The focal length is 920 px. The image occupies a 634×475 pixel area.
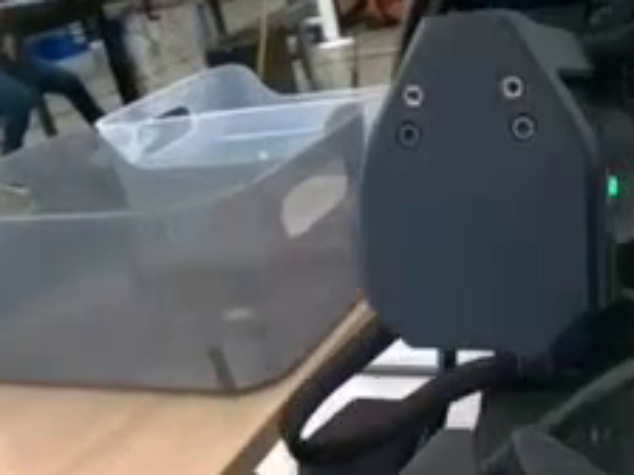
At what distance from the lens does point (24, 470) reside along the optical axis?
356 mm

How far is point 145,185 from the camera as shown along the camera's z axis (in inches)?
21.02

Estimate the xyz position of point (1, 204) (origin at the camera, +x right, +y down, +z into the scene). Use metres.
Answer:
(-0.151, -0.015, 0.463)

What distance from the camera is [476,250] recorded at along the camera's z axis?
0.214m

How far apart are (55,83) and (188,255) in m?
3.881

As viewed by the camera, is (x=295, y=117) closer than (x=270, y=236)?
No

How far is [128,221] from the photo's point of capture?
0.360 m

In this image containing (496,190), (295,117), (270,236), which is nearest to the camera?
(496,190)

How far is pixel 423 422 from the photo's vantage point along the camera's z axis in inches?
11.72

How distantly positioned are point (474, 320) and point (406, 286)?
0.060 ft

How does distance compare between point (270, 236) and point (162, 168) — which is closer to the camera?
point (270, 236)

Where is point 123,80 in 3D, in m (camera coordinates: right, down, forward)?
(-0.833, -0.678, 4.177)

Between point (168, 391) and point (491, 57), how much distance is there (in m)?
0.234

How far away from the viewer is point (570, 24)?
0.264 metres

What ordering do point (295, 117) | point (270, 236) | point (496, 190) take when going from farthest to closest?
point (295, 117), point (270, 236), point (496, 190)

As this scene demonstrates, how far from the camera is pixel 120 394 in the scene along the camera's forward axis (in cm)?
40.1

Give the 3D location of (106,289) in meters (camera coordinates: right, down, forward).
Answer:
(-0.083, 0.022, 0.378)

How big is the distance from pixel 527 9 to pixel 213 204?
0.140 meters

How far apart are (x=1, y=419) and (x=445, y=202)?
0.861ft

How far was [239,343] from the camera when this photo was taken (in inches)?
14.44

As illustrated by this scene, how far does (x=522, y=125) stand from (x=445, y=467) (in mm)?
132

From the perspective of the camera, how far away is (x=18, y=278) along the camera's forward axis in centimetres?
39.4
